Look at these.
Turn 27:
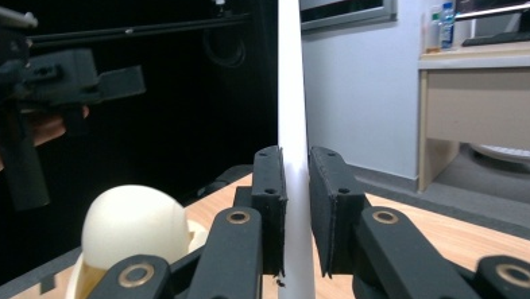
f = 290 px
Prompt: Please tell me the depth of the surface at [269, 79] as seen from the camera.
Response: 6 ft

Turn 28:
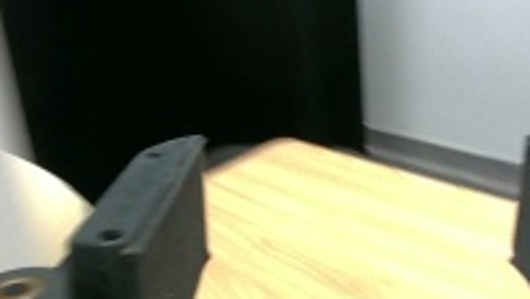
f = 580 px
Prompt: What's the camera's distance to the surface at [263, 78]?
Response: 6 ft

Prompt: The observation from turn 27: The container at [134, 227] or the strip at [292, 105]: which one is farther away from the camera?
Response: the container

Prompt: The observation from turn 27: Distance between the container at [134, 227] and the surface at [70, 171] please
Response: 4 ft

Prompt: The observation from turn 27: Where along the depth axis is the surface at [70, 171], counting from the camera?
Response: 4 ft

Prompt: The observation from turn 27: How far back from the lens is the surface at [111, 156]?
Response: 4 ft

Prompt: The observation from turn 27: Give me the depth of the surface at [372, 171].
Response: 6 ft

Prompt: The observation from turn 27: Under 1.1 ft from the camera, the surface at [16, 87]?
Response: yep

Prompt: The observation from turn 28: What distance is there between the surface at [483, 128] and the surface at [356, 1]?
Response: 2 ft

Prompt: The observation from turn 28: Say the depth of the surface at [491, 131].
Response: 6 ft

